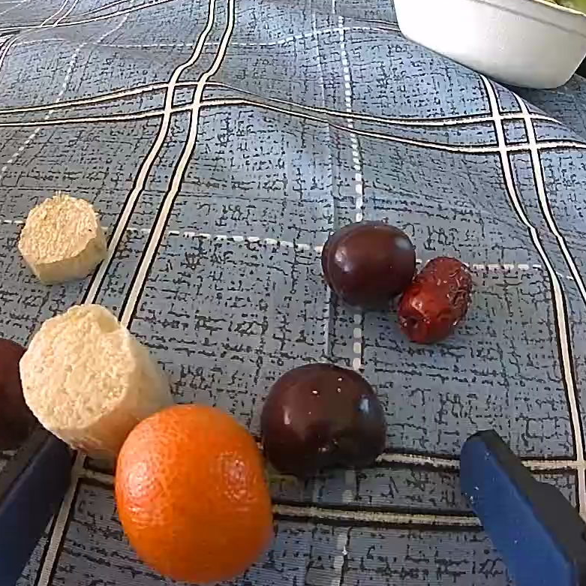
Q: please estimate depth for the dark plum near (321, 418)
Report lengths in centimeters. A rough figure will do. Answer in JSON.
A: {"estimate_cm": 10}
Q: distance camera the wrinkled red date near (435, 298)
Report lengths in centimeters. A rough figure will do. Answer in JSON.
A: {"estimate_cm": 12}
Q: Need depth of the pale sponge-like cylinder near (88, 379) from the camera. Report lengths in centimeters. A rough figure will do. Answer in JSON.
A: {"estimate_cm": 9}
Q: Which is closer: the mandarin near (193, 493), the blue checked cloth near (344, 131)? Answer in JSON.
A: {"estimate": "mandarin"}
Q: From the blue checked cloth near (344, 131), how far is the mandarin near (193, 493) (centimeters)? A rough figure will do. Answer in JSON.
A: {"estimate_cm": 16}
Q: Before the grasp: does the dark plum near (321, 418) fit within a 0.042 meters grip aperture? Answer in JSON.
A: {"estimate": true}
